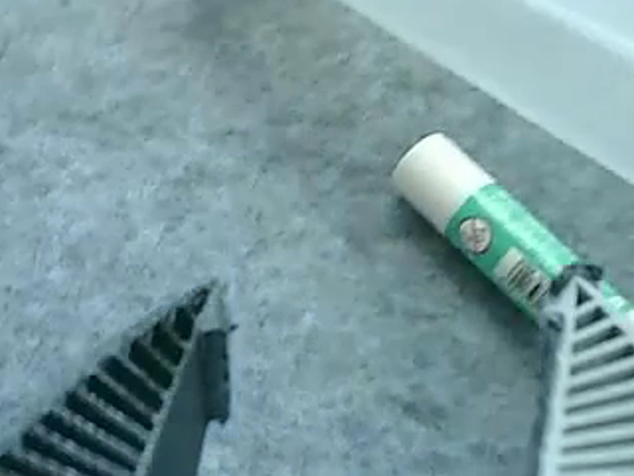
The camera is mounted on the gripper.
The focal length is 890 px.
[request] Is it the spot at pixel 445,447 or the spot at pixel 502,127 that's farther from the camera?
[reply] The spot at pixel 502,127.
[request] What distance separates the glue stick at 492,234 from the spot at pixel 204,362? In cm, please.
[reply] It's about 13.3 centimeters.
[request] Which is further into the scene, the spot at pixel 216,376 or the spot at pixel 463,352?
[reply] My answer is the spot at pixel 463,352.
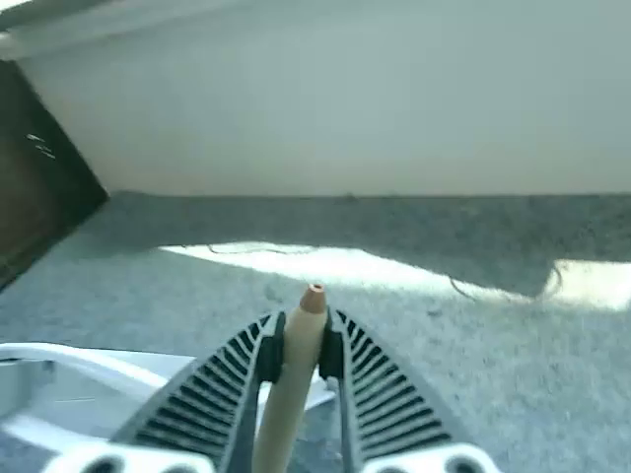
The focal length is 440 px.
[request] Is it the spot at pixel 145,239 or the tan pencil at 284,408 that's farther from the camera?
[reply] The spot at pixel 145,239.
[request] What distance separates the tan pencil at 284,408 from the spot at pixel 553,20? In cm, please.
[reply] It's about 37.5 centimeters.
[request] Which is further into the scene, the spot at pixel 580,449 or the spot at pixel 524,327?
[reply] My answer is the spot at pixel 524,327.
